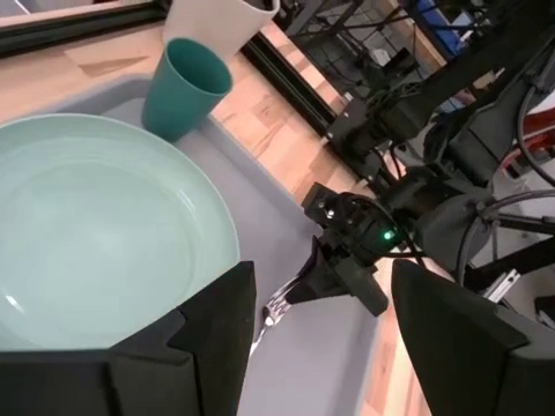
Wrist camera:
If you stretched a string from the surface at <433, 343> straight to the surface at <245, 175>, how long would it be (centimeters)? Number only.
44.6

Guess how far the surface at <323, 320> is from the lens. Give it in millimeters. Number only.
473

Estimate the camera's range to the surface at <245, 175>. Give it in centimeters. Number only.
51.3

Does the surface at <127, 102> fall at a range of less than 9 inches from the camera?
No.

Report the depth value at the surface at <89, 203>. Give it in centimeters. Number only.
36.0

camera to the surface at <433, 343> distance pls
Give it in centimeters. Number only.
8.0

